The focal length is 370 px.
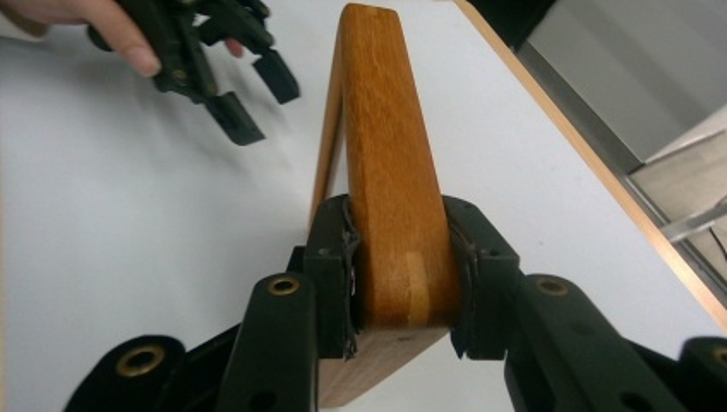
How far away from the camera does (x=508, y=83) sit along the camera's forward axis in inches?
17.54

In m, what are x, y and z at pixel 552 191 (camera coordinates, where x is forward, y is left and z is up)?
(0.369, -0.189, 0.014)

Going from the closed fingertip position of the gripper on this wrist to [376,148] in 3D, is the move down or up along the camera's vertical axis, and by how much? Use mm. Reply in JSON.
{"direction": "up", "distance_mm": 21}

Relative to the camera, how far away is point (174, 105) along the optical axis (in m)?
0.295

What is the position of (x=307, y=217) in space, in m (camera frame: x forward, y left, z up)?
(0.280, 0.041, -0.009)

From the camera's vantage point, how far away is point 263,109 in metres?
0.320

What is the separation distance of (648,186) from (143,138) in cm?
179.9

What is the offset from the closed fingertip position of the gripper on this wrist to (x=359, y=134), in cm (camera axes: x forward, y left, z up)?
(-1.3, 1.0, 2.5)

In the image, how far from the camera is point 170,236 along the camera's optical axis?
24.4 cm

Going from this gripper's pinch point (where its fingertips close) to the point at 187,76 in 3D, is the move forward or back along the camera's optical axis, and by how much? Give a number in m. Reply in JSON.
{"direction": "forward", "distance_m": 0.112}

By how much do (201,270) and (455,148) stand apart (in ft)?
0.816

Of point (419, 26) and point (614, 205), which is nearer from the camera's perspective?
point (614, 205)

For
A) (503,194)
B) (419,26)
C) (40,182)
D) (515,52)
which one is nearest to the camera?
(40,182)

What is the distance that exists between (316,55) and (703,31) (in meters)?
1.457

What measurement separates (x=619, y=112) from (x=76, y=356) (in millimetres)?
1781

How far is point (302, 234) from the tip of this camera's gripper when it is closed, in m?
0.168

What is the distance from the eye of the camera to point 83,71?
11.29 inches

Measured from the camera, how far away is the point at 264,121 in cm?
31.4

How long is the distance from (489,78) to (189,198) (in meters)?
0.356

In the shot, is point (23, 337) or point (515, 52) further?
point (515, 52)

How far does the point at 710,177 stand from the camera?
1.658 metres

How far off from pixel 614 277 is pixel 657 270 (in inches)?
2.26

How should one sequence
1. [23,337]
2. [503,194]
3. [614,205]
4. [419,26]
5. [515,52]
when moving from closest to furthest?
[23,337], [503,194], [614,205], [419,26], [515,52]

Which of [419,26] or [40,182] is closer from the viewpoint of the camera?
[40,182]

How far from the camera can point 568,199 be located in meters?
0.370

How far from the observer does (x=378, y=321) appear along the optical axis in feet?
0.253

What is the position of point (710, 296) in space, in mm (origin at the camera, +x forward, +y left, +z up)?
(364, -342, -89)
